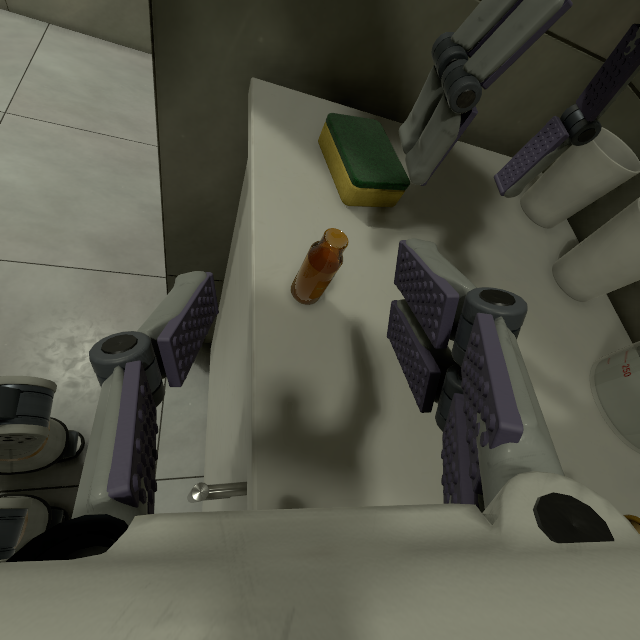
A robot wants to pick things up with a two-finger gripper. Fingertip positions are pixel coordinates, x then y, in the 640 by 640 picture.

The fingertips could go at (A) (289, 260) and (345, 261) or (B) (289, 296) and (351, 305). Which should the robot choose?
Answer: A

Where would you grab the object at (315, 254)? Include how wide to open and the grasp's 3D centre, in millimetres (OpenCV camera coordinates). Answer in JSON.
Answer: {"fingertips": [[290, 250], [347, 284]], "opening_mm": 47, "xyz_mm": [0, -37, 244]}

